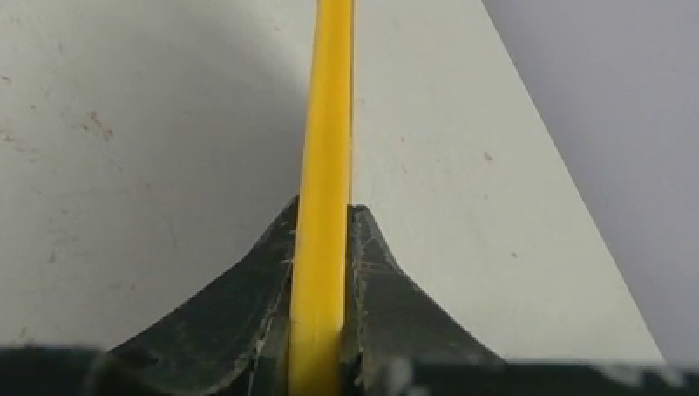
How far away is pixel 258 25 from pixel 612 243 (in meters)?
0.517

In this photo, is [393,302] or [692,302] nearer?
[393,302]

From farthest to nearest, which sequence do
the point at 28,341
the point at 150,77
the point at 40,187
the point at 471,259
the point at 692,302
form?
the point at 692,302, the point at 471,259, the point at 150,77, the point at 40,187, the point at 28,341

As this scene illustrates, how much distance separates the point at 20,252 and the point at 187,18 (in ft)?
0.634

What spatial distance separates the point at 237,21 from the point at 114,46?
4.39 inches

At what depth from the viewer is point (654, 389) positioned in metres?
0.034

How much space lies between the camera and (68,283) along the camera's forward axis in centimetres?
31.1

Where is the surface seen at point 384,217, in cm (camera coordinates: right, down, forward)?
(2.3, 1.2, 50.7)

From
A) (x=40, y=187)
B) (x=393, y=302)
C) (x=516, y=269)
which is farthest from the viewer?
(x=516, y=269)

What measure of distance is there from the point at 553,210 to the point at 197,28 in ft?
1.396

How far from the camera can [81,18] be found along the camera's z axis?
37.7 centimetres

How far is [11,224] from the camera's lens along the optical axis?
30.3cm

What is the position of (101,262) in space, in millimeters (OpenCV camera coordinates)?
(-106, 27, 327)

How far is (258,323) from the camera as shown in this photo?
88mm

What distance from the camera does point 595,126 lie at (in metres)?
0.833

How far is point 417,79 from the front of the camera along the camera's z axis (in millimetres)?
637

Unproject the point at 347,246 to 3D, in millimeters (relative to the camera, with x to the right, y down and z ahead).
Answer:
(0, 7, 115)

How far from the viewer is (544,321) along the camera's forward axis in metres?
0.617

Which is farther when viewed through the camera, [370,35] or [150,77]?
[370,35]

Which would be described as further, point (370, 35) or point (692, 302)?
point (692, 302)

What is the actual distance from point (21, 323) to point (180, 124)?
0.143m

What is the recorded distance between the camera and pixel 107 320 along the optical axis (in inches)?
12.51

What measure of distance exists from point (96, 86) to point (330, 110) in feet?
0.917
